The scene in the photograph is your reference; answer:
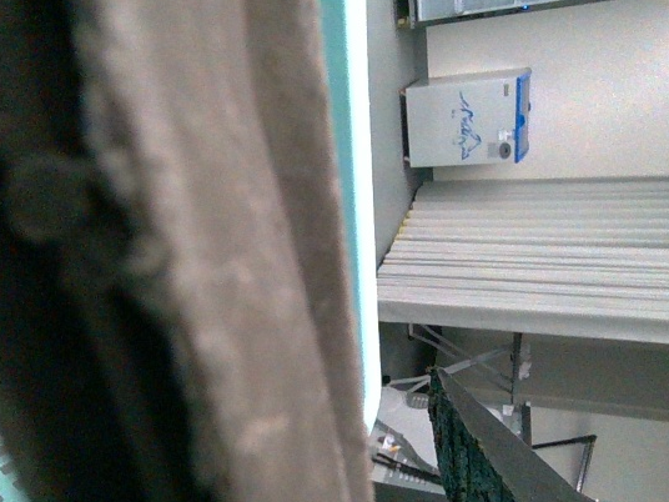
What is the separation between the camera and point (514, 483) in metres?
0.068

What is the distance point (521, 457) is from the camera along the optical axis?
73 millimetres

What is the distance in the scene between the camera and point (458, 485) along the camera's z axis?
8.3cm

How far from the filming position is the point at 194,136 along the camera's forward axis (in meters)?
0.072

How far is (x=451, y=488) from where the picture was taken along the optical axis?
0.287 feet

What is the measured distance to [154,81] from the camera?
0.068m

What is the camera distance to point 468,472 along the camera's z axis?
79 millimetres
